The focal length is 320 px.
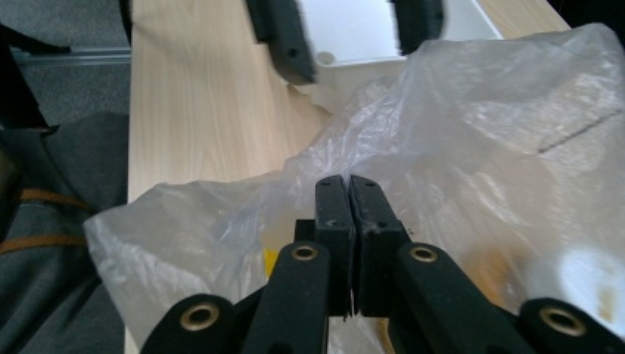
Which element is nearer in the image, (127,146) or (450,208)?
(450,208)

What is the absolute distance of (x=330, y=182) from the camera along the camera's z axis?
11.1cm

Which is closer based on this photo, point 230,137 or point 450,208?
point 450,208

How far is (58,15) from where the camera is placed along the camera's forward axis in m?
1.24

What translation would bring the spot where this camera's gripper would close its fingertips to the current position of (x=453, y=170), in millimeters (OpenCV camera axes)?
(60, -10, 43)

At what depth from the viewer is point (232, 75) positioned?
1.162 ft

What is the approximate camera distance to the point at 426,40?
0.11 meters

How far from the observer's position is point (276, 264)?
66mm

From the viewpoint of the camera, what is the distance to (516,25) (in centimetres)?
46.3

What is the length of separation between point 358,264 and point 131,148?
0.945 feet

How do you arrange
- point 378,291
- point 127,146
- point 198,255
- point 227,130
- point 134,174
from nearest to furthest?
point 378,291, point 198,255, point 134,174, point 227,130, point 127,146

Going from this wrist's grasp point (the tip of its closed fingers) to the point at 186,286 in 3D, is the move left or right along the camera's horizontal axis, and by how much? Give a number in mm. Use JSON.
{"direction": "left", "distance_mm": 85}

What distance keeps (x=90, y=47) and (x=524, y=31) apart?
53.55 inches

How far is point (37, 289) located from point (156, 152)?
6.72 inches

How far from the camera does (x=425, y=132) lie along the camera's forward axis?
15.3 cm

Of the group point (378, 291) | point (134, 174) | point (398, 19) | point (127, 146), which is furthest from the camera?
point (127, 146)

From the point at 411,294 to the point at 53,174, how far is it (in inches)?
17.56

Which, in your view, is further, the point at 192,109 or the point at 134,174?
the point at 192,109

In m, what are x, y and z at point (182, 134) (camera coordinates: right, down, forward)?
(-0.126, -0.041, 0.311)

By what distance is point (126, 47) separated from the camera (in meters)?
1.19

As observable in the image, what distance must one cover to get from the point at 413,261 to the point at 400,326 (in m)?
0.02

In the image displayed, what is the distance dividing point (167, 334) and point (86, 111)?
125.9 cm

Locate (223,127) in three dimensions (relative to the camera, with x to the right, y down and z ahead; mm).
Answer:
(-89, -49, 320)

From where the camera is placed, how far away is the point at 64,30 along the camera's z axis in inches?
47.44

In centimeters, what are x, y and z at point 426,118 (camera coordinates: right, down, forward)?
(5.5, -2.8, 15.4)

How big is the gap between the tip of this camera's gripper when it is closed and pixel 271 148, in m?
0.21

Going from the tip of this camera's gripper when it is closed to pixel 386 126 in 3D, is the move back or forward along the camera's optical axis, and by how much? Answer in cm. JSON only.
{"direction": "forward", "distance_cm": 4.2}
